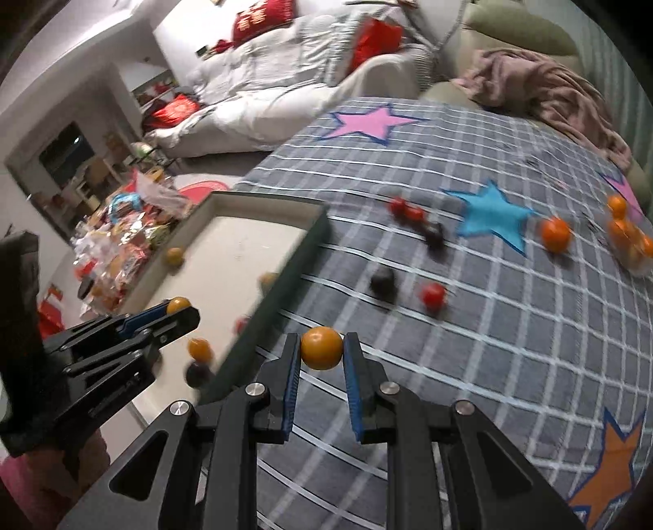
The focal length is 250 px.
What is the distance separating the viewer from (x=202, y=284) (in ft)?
0.924

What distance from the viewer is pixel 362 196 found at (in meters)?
0.291

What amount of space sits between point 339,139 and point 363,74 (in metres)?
0.589

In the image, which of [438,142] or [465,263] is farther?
[438,142]

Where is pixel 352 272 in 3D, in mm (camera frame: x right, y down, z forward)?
(31, -6, 239)

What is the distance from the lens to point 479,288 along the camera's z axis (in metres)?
0.193

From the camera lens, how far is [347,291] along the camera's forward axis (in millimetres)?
229

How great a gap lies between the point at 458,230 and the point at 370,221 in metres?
0.098

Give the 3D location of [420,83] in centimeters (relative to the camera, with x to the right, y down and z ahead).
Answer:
(38.7, -75.9, 69.6)

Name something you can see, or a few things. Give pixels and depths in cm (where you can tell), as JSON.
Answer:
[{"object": "tangerine", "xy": [555, 235]}, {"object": "blue star", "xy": [492, 212], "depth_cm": 22.6}, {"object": "dark fruit", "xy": [383, 279], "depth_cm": 20.5}, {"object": "grey checked cloth", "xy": [490, 326], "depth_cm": 17.2}, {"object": "red tomato", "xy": [434, 294], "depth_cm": 18.7}]

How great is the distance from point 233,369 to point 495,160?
439mm

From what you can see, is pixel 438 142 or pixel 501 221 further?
pixel 438 142

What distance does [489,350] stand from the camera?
162mm

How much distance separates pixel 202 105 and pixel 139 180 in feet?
7.014

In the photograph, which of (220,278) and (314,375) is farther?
(220,278)

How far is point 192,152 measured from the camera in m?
1.856

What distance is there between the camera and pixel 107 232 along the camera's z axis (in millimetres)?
634

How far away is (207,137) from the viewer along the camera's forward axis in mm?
1528
